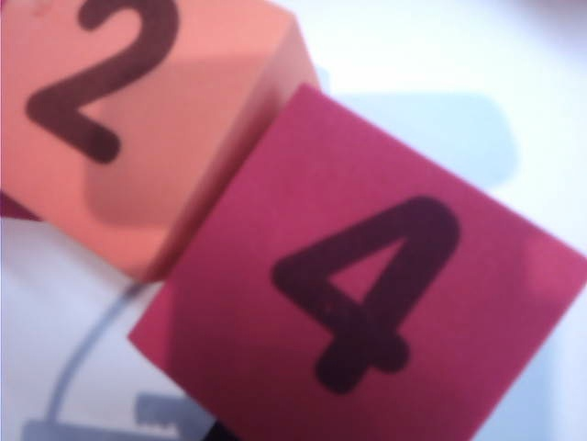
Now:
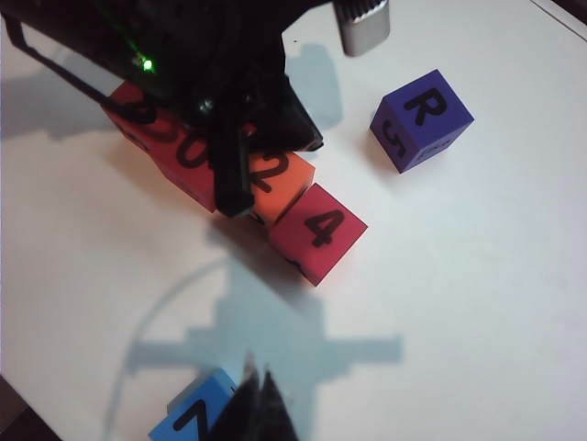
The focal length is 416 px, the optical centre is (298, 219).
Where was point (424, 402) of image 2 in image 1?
out of view
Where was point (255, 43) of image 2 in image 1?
out of view
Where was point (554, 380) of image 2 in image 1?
out of view
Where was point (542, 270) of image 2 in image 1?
out of view
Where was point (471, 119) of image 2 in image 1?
out of view
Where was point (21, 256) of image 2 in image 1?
out of view
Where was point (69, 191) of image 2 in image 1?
out of view
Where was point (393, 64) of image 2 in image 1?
out of view
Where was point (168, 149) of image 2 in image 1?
out of view
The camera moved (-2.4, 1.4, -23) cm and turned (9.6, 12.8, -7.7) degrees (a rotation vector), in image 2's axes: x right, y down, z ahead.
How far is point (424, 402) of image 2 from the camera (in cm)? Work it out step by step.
In image 1: out of view, so can't triangulate
Estimated depth ≈ 31.2 cm
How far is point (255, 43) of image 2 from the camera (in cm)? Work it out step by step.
In image 1: out of view, so can't triangulate
Estimated depth ≈ 20.0 cm
